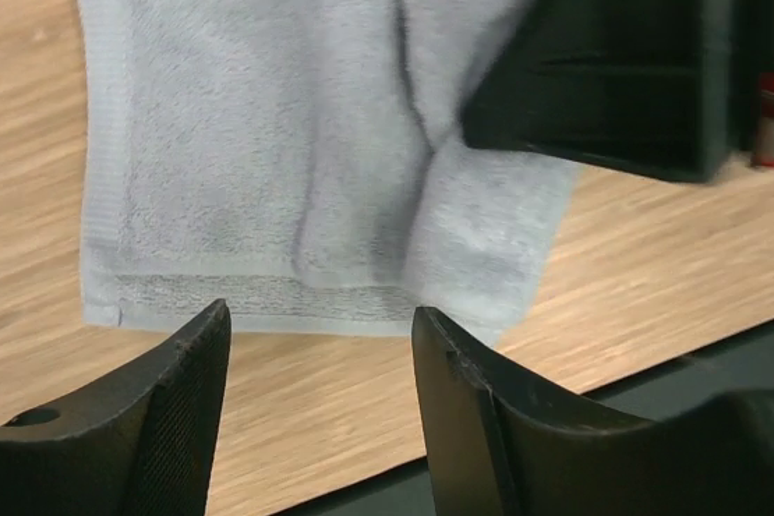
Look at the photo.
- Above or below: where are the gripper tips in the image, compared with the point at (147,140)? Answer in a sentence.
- In the image, the gripper tips are below the point at (147,140).
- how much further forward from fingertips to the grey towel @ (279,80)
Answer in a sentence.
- The fingertips would draw even with the grey towel @ (279,80) after a forward move of 9.3 cm.
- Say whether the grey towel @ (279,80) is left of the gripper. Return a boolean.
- true
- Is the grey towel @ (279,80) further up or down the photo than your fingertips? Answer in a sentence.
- The grey towel @ (279,80) is further up in the photo.
